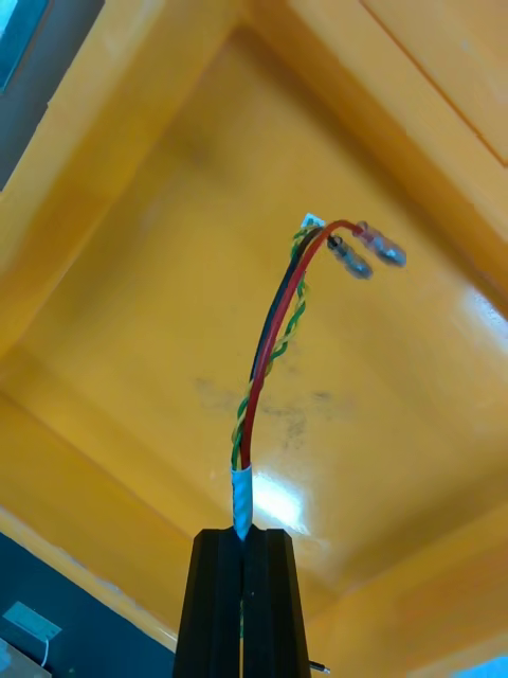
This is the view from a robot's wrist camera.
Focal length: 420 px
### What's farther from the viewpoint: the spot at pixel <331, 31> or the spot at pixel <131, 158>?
The spot at pixel <131, 158>

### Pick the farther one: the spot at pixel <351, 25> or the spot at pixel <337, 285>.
The spot at pixel <337, 285>

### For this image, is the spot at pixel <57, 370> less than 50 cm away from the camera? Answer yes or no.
Yes

